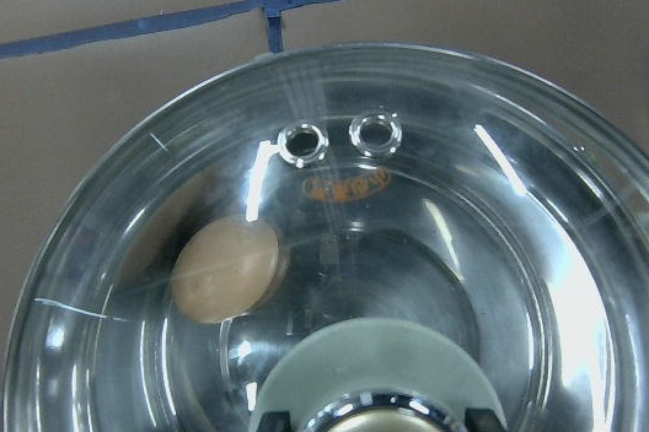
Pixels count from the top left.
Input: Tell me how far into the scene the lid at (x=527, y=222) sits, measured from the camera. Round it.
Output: Looks like 9 in.
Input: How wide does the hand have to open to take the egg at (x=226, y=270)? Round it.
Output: Best guess: 2 in.
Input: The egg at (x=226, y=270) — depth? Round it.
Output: The depth is 10 in.
